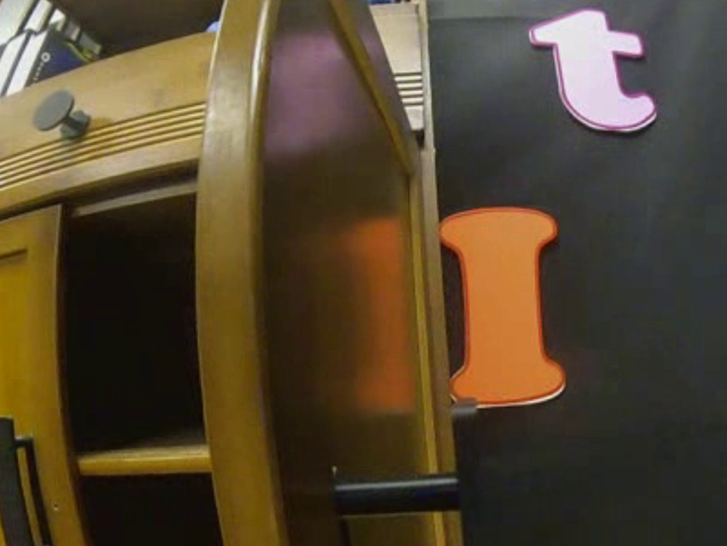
**Question:** Need the camera-distance difference: the spot at (x=481, y=370) minus the spot at (x=412, y=80). [mm] Just the number.
**Answer:** 416

**Question:** how much farther is the spot at (x=653, y=409) compared to the spot at (x=60, y=263)
[mm] Just the number.
**Answer:** 349

**Question:** Can you tell how far the spot at (x=573, y=516) is from the camera in mm? Just the number.
**Answer:** 773

**Question:** Along the viewing direction, how far away is the spot at (x=519, y=450) in mm? Just the number.
**Answer:** 812

**Question:** Estimate the camera's range to the spot at (x=24, y=245). [mm] Just the number.
**Answer:** 440

**Question:** What is the direct line distance between the spot at (x=481, y=370) and the spot at (x=60, y=263) in mm? Just the number.
**Answer:** 615

